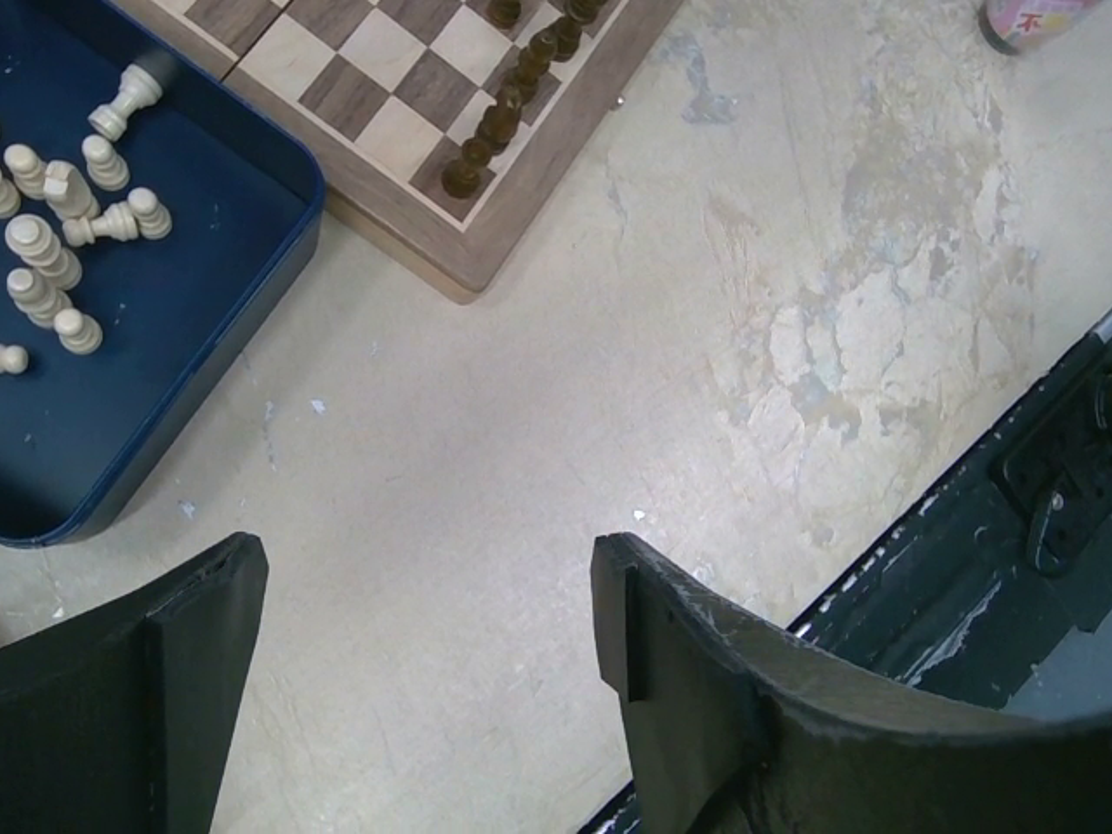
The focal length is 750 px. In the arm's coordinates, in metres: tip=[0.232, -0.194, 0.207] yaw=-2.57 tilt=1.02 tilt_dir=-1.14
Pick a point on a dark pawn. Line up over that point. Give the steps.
Dark pawn: pixel (463, 172)
Where the gripper would land: (354, 552)
Offset right in the image ≈ 0.039 m
Offset up in the image ≈ 0.165 m
Image right, in the arm's axes = (cos(yaw), sin(yaw)) = (cos(-2.57), sin(-2.57)) = (-0.841, -0.541)
Image up, in the arm's axes = (-sin(yaw), cos(yaw)) = (0.541, -0.841)
Move = offset right × image right + offset up × image up = 0.039 × (-0.841, -0.541) + 0.165 × (0.541, -0.841) = (0.056, -0.160) m
Target = tip + move = (0.232, -0.194) + (0.056, -0.160) = (0.288, -0.354) m
Length of the move = √(0.056² + (-0.160)²) = 0.170 m
Already lined up (within 0.02 m)? 0.170 ≥ 0.02, so no
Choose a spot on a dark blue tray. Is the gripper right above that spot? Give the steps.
Dark blue tray: pixel (28, 450)
Where the gripper would land: (354, 552)
Offset right in the image ≈ -0.135 m
Offset up in the image ≈ 0.040 m
Image right, in the arm's axes = (cos(yaw), sin(yaw)) = (cos(-2.57), sin(-2.57)) = (-0.841, -0.541)
Image up, in the arm's axes = (-sin(yaw), cos(yaw)) = (0.541, -0.841)
Move = offset right × image right + offset up × image up = -0.135 × (-0.841, -0.541) + 0.040 × (0.541, -0.841) = (0.135, 0.039) m
Target = tip + move = (0.232, -0.194) + (0.135, 0.039) = (0.367, -0.155) m
Length of the move = √(0.135² + 0.039²) = 0.141 m
Lined up (within 0.02 m)? 0.141 ≥ 0.02, so no
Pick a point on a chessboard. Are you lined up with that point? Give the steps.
Chessboard: pixel (370, 73)
Where the gripper would land: (354, 552)
Offset right in the image ≈ -0.002 m
Offset up in the image ≈ 0.213 m
Image right, in the arm's axes = (cos(yaw), sin(yaw)) = (cos(-2.57), sin(-2.57)) = (-0.841, -0.541)
Image up, in the arm's axes = (-sin(yaw), cos(yaw)) = (0.541, -0.841)
Move = offset right × image right + offset up × image up = -0.002 × (-0.841, -0.541) + 0.213 × (0.541, -0.841) = (0.117, -0.178) m
Target = tip + move = (0.232, -0.194) + (0.117, -0.178) = (0.349, -0.372) m
Length of the move = √(0.117² + (-0.178)²) = 0.213 m
Lined up (within 0.02 m)? 0.213 ≥ 0.02, so no
